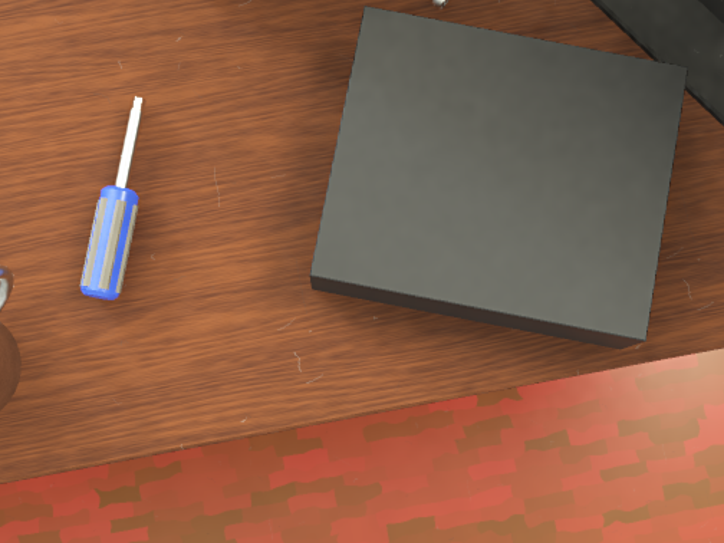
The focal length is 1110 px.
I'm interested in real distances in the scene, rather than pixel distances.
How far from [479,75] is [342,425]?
2.663ft

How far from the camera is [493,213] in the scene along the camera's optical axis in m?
0.745

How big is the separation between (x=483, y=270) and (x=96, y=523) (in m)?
0.905

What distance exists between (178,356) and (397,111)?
0.234 meters

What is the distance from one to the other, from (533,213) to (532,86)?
0.088m

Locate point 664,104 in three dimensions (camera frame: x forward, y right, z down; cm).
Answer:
(75.9, 20.6, -11.4)

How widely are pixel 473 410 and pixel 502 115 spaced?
2.616ft

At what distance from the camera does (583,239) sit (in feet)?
2.439

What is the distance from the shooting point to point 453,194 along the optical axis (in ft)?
2.448

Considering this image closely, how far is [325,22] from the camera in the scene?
0.834 m

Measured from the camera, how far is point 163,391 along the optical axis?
0.789 metres

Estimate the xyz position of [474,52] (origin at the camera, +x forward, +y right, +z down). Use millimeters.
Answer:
(762, 77, -150)

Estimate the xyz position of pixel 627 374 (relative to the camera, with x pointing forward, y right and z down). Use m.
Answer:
(1.507, 0.359, 0.139)

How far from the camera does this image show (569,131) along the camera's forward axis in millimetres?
755

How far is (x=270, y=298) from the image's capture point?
80.1 cm

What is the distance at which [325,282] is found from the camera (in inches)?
29.63

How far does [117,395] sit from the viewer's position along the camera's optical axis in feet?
2.586
